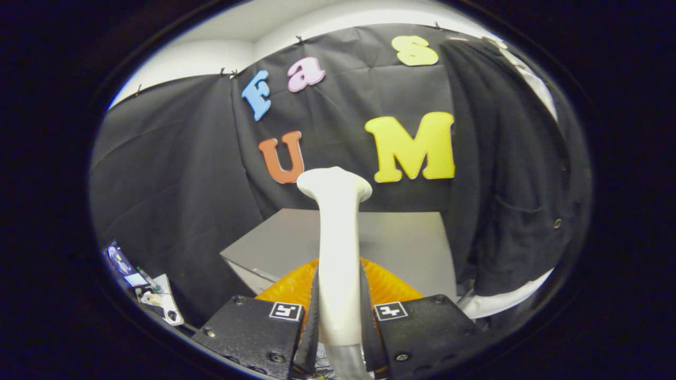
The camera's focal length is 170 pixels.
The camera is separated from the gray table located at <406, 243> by 31.6 centimeters.
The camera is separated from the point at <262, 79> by 69.7 centimeters.
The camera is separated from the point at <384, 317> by 5.5 centimeters.
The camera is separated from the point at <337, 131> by 69.3 centimeters.
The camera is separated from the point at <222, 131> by 79.5 centimeters.
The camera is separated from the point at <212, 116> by 70.4 centimeters.
